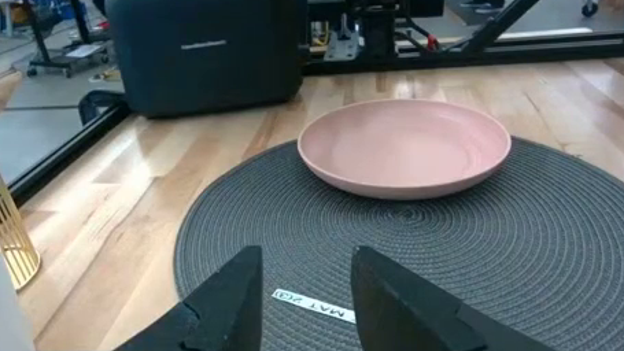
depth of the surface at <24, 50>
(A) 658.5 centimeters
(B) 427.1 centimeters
(B)
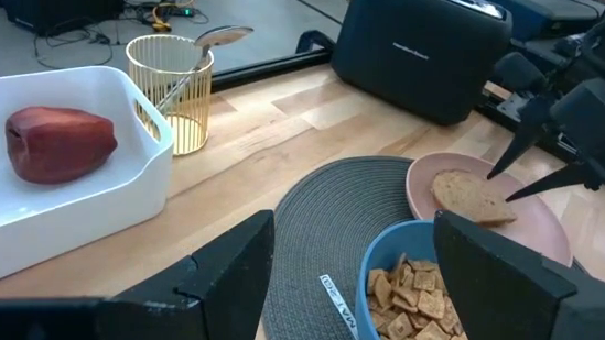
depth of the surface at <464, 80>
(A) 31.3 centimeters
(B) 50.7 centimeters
(B)
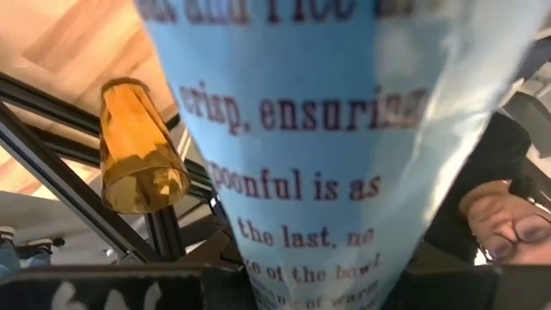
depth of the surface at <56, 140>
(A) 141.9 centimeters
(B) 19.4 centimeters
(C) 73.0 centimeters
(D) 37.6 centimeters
(D)
